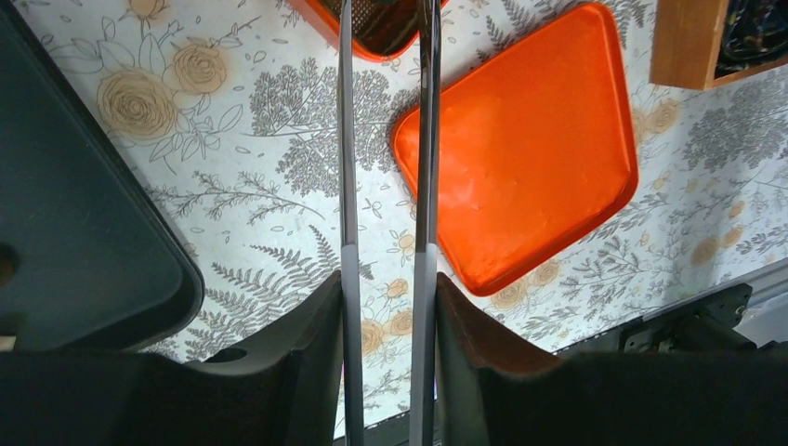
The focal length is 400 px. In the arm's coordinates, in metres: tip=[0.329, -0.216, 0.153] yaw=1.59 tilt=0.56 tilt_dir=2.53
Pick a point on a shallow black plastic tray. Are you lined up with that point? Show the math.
Shallow black plastic tray: pixel (102, 292)
Going straight down, the gripper lands at: (318, 172)
Error right in the picture ≈ -0.147 m
Error up in the picture ≈ -0.068 m
Picture right, in the arm's axes = (cos(yaw), sin(yaw)) = (cos(1.59), sin(1.59)) = (-0.019, 1.000)
Picture up, in the arm's axes = (-sin(yaw), cos(yaw)) = (-1.000, -0.019)
Move = error right × picture right + error up × picture up = -0.147 × (-0.019, 1.000) + (-0.068) × (-1.000, -0.019) = (0.071, -0.146) m
Goal = tip + move = (0.329, -0.216) + (0.071, -0.146) = (0.400, -0.362) m
Distance to move = √(0.071² + (-0.146)²) = 0.162 m
Lined up (within 0.02 m)? 0.162 ≥ 0.02, so no
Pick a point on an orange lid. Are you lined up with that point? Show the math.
Orange lid: pixel (537, 174)
Going straight down, the gripper lands at: (318, 172)
Error right in the picture ≈ 0.178 m
Error up in the picture ≈ -0.017 m
Picture right, in the arm's axes = (cos(yaw), sin(yaw)) = (cos(1.59), sin(1.59)) = (-0.019, 1.000)
Picture up, in the arm's axes = (-sin(yaw), cos(yaw)) = (-1.000, -0.019)
Move = error right × picture right + error up × picture up = 0.178 × (-0.019, 1.000) + (-0.017) × (-1.000, -0.019) = (0.014, 0.178) m
Goal = tip + move = (0.329, -0.216) + (0.014, 0.178) = (0.343, -0.038) m
Distance to move = √(0.014² + 0.178²) = 0.179 m
Lined up (within 0.02 m)? 0.179 ≥ 0.02, so no
